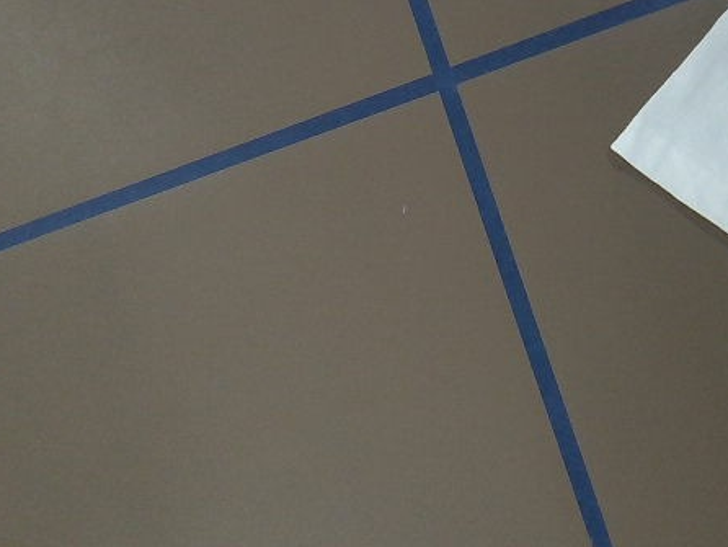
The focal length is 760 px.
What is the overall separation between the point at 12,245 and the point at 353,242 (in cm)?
20.3

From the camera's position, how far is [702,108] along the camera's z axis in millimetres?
371

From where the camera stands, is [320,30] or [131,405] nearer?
[320,30]

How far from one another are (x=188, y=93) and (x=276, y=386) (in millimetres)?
171

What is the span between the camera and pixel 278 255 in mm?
424

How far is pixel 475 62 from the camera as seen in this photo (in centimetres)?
39.7

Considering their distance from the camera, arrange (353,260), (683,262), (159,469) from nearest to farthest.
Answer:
1. (683,262)
2. (353,260)
3. (159,469)

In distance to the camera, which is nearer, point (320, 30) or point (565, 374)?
point (565, 374)

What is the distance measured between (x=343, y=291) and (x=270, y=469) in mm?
106

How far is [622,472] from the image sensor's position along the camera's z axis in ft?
1.264

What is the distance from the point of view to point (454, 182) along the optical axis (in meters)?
0.401

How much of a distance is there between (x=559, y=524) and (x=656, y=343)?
0.107 meters

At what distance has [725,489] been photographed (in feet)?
1.228

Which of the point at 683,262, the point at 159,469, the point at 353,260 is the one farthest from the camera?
the point at 159,469

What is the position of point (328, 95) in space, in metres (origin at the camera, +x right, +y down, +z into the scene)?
(-0.019, -0.098, 0.416)

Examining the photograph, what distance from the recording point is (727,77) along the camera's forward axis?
1.207 ft

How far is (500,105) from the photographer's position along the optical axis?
1.295 ft

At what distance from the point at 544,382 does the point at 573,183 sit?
105mm

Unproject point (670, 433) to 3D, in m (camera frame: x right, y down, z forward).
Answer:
(0.156, 0.082, 0.380)

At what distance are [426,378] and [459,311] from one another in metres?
0.040

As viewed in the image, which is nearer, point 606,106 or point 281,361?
point 606,106

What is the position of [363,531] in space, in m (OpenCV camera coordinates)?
(0.000, 0.138, 0.416)

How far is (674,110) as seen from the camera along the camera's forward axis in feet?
1.227
